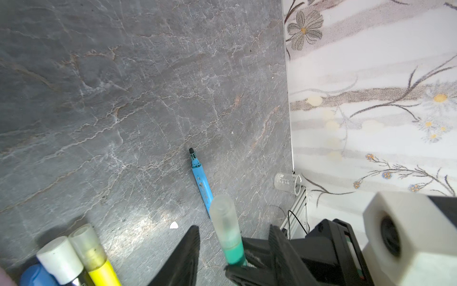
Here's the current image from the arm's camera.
> Not the pixel distance, the real one: how far is the blue pen seen at column 197, row 168 from the pale translucent cap seen at column 84, row 240? Tell me briefly.
Approximately 4.8 inches.
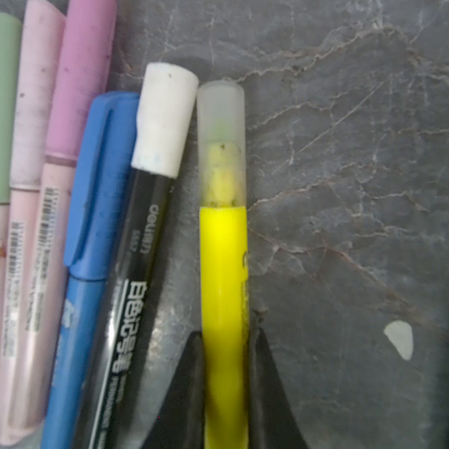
> Not the pixel distance, the real one: how far is the white cap seen at column 170, row 83 from the translucent pen cap seen at column 216, row 168? Tell me briefly.
Approximately 1.1 inches.
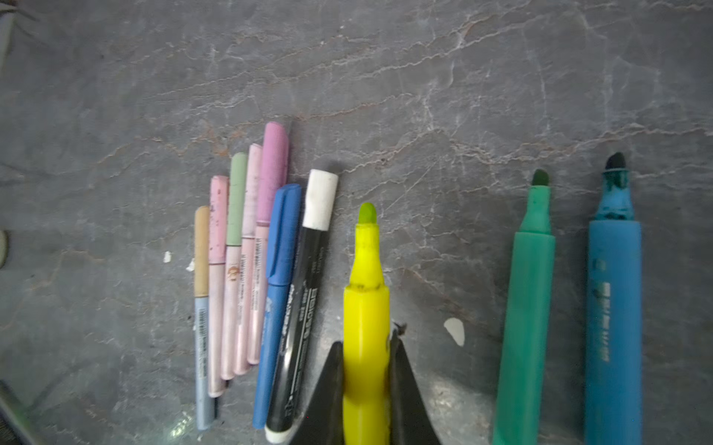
> Not the pixel distance, the real one: how far is the white cap seen at column 323, row 180 from the green marker seen at column 533, row 249? Tell me briefly.
Approximately 4.1 inches.
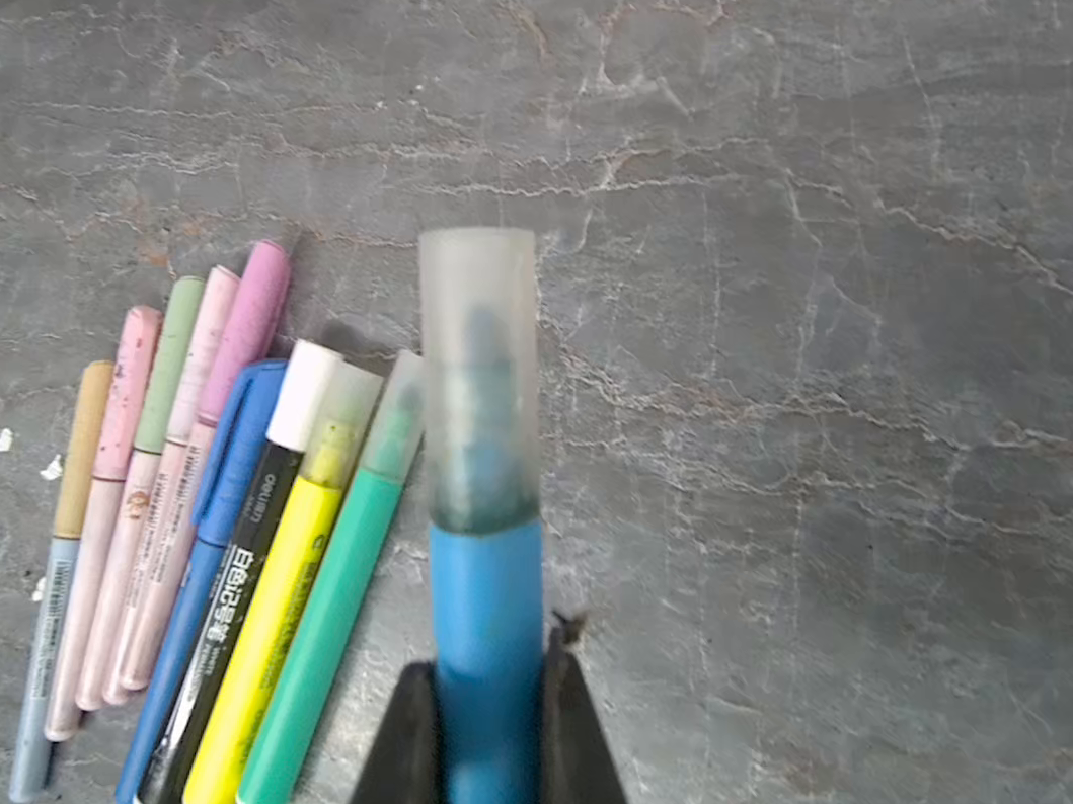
> Not the pixel distance, the real one: how far is the frosted white plastic cap seen at column 308, row 372 from the green pen seen at column 369, row 506? Tell me briefly.
Approximately 1.7 inches.
